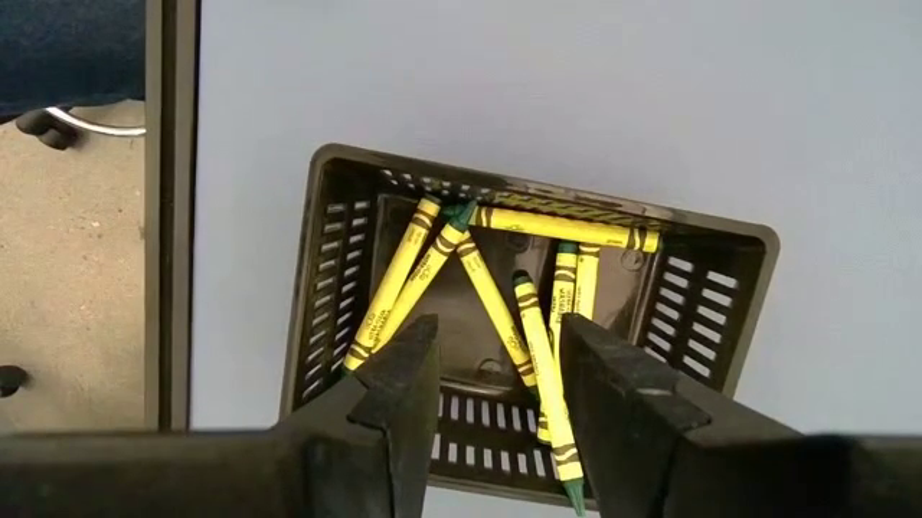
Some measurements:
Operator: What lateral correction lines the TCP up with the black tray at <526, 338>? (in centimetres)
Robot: 1.9 centimetres right.
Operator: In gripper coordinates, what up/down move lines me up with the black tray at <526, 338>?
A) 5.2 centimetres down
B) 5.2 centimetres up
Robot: A
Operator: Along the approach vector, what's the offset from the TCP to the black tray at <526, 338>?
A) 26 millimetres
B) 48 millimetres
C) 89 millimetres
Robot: C
